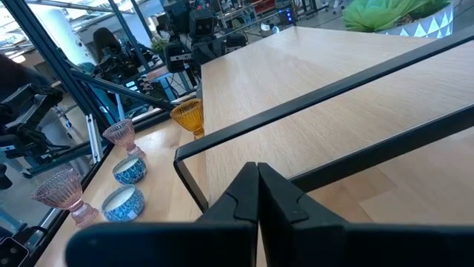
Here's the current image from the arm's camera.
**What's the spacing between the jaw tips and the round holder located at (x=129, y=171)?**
42.1 cm

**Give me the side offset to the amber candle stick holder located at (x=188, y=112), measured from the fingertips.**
Left 10.3 cm

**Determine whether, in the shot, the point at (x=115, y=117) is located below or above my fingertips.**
Above

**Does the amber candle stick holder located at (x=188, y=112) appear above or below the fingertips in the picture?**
Above

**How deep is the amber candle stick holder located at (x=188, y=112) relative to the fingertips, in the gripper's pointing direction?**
35.2 cm

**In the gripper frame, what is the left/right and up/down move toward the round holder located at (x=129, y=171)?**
Left 21.8 cm, then down 17.9 cm

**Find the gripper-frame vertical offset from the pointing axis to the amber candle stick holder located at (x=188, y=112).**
Down 7.1 cm

